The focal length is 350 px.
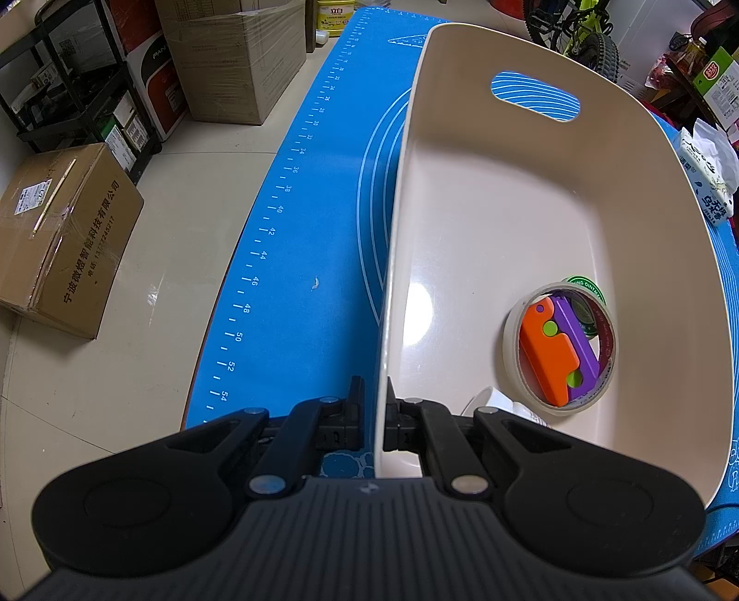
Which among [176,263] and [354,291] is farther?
[176,263]

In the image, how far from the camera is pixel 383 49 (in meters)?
0.341

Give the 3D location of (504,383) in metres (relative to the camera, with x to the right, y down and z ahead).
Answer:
(0.090, 0.054, 0.218)

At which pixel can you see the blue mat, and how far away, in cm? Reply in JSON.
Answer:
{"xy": [314, 241], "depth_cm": 24.6}

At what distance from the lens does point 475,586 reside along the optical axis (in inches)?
1.37

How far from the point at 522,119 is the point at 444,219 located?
117mm

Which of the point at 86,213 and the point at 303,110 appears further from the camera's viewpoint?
the point at 86,213

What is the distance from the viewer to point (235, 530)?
0.046 m

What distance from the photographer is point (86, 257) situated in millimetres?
561

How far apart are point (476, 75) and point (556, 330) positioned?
0.653ft

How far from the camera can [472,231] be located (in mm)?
258

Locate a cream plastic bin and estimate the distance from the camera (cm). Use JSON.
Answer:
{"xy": [485, 194], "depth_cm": 27.2}

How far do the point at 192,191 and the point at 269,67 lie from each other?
408mm

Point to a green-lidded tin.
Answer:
(584, 285)

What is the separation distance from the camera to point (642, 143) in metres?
0.195

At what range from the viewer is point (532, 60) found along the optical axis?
7.59 inches

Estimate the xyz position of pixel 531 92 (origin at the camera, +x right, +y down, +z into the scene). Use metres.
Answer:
(0.203, -0.267, 0.344)

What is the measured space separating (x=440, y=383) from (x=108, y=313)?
80.4 centimetres

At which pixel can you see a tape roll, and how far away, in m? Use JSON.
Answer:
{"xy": [561, 345], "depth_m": 0.204}

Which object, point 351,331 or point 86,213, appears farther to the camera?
point 86,213

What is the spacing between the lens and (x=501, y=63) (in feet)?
0.662
